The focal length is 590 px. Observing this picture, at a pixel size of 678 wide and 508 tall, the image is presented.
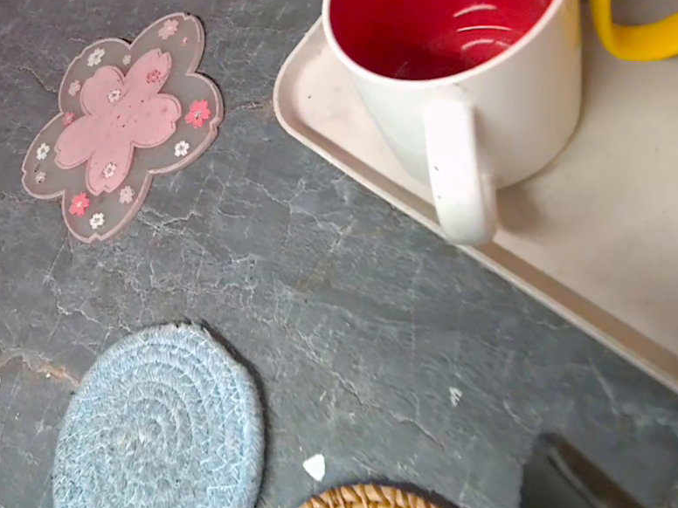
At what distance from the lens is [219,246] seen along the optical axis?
0.981ft

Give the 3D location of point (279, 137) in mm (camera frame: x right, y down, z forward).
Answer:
(-33, -58, 309)

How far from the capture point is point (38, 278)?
13.12 inches

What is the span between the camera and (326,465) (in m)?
0.248

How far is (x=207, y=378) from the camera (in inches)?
10.61

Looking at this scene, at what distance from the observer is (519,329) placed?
9.55 inches

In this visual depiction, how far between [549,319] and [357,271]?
0.245 ft

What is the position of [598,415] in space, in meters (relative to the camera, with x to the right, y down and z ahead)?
(0.082, 0.047, 0.226)

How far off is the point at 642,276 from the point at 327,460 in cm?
13.0

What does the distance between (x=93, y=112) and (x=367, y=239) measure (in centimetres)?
21.7

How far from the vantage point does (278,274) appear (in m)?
0.283

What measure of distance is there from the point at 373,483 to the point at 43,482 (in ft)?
0.533

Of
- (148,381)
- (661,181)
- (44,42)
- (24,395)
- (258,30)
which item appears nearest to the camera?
(661,181)

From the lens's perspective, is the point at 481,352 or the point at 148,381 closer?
the point at 481,352

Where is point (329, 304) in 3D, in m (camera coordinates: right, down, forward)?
(-0.006, 0.019, 0.269)

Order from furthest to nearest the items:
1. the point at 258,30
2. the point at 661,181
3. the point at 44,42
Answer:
the point at 44,42, the point at 258,30, the point at 661,181

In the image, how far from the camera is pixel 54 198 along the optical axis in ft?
1.156

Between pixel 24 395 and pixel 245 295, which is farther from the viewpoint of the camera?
pixel 24 395

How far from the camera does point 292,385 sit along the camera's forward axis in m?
0.263

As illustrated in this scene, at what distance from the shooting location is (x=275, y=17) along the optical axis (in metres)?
0.343

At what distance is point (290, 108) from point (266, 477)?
0.530ft

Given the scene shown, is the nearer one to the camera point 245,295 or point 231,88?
point 245,295

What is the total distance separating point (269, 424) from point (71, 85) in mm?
273
